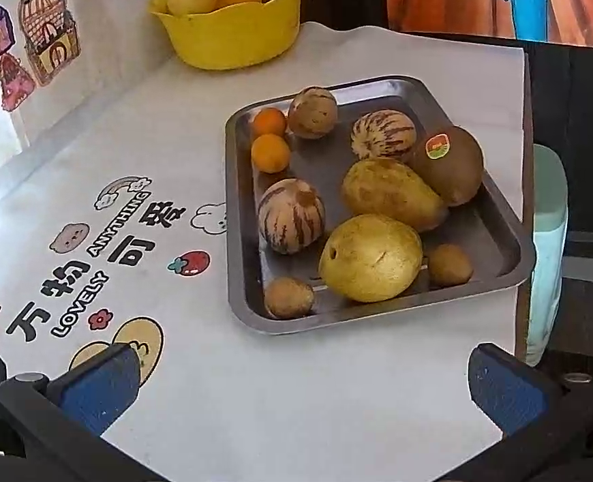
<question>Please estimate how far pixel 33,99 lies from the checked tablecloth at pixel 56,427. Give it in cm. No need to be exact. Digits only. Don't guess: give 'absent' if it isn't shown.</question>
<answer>absent</answer>
<question>Point to the table. Don't guess: give 'absent' if it isn't shown.</question>
<answer>332,410</answer>
